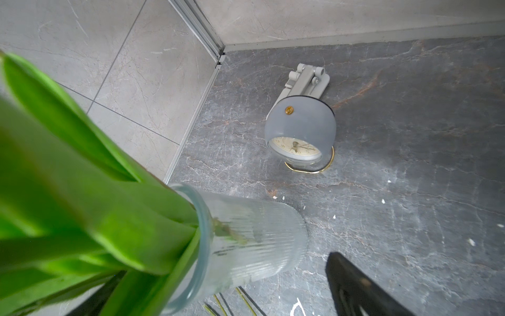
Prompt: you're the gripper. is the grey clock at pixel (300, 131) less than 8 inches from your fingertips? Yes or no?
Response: Yes

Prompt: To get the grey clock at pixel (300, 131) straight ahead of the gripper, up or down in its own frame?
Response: Up

